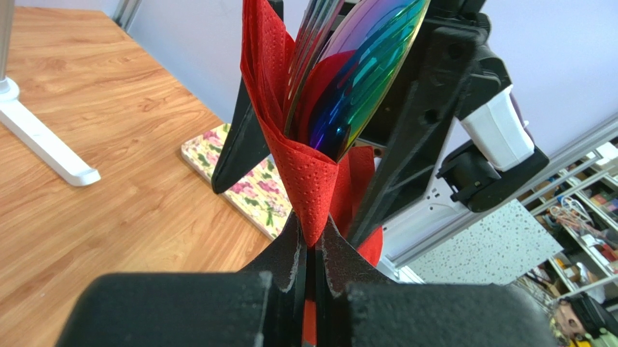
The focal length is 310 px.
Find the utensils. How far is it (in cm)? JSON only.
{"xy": [355, 79], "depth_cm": 11.1}
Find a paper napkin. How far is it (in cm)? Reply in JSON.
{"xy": [294, 166], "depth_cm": 10.1}
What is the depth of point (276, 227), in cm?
68.7
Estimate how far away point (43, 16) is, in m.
0.614
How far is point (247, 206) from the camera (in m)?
0.664
